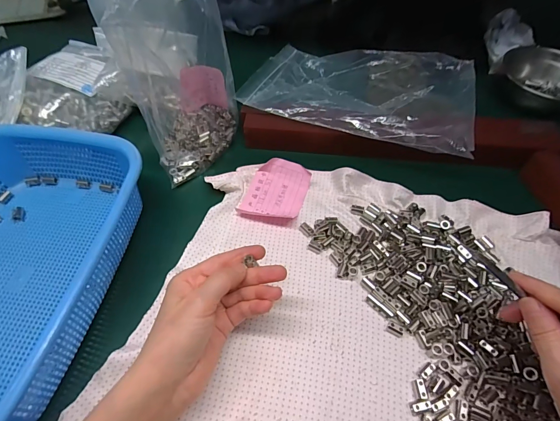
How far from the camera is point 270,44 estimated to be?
2.022 feet

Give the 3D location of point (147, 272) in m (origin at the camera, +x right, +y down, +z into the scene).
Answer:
(-0.134, 0.062, 0.329)

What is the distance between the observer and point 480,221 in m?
0.369

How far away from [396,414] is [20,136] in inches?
18.13

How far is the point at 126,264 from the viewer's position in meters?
0.334

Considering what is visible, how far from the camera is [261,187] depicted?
0.384m

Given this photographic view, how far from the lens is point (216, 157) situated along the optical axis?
0.423 meters

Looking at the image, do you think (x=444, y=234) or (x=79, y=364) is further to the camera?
(x=444, y=234)

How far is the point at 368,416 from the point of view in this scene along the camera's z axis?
0.867ft

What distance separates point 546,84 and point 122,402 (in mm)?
649

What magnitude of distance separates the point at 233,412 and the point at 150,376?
0.092m

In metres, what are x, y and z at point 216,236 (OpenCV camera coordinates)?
(-0.070, 0.029, 0.356)

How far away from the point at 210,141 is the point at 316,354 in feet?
0.925

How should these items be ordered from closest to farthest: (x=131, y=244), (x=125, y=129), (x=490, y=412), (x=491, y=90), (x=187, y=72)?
(x=490, y=412) < (x=131, y=244) < (x=187, y=72) < (x=125, y=129) < (x=491, y=90)

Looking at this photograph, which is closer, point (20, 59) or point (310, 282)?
point (310, 282)

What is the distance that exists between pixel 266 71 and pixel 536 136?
34.8 cm

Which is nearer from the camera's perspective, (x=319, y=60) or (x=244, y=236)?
(x=244, y=236)

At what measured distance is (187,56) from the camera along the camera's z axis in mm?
529

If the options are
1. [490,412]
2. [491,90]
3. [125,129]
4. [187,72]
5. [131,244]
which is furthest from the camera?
[491,90]

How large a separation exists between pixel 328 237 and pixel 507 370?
191 mm

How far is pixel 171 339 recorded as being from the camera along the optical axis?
0.215 m

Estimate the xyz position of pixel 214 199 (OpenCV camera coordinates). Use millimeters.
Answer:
(-79, -14, 395)

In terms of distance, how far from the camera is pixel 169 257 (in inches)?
13.46
